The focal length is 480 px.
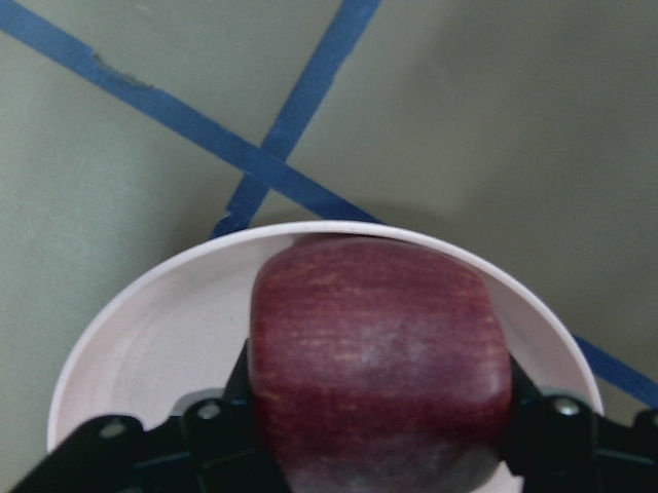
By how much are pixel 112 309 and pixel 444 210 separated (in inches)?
4.37

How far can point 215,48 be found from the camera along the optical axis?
147mm

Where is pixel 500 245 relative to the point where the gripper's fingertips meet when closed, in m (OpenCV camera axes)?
(0.045, -0.038, 0.009)

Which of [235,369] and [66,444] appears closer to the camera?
[66,444]

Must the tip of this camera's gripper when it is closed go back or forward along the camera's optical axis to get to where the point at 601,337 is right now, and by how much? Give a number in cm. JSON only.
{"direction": "forward", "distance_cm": 2.1}

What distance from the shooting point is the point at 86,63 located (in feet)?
0.487

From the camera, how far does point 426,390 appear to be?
115 millimetres

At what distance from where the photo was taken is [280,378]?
116 mm

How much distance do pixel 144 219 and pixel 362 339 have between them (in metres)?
0.092

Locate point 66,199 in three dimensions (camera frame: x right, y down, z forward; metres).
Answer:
(-0.092, -0.015, 0.163)

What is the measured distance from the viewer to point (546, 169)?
159 mm

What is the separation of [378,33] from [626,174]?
0.094 m

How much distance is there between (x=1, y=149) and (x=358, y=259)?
125mm

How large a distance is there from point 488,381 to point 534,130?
8.4 centimetres

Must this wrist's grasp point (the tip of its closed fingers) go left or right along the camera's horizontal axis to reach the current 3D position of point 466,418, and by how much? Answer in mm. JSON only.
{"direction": "right", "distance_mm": 19}

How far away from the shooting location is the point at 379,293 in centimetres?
12.2

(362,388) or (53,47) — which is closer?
(362,388)

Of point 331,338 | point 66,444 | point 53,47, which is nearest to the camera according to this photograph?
point 66,444

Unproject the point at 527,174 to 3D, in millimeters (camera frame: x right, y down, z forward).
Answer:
(63, -24, 160)

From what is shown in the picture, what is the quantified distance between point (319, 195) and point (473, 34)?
0.069m

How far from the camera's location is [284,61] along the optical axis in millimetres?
148

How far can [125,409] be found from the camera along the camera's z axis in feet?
0.586

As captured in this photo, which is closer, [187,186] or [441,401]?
[441,401]

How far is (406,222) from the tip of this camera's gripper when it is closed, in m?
0.048

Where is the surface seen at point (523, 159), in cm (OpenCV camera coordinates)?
(6.1, -2.8, 15.8)

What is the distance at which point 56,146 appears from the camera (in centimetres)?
15.7

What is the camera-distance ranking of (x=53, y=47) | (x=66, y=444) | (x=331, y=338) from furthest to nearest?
1. (x=53, y=47)
2. (x=331, y=338)
3. (x=66, y=444)
